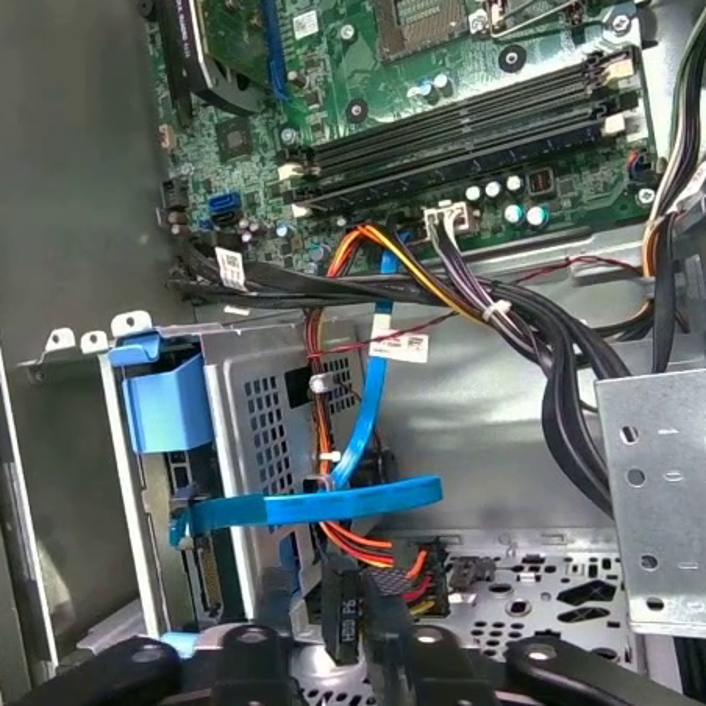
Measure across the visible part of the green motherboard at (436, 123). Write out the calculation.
Actual span ≈ 24.8 cm
Edges: (163, 123), (645, 123)
Span in the image = 645 − 163 = 482 px
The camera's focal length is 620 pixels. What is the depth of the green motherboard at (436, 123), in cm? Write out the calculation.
Depth = focal length × actual span / span in the image = 620 × 24.8 / 482 = 31.9 cm
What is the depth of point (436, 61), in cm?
28.9
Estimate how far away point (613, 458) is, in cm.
14.3
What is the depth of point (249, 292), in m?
0.28
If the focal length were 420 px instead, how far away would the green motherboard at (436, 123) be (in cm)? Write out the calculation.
Depth = focal length × actual span / span in the image = 420 × 24.8 / 482 = 21.6 cm
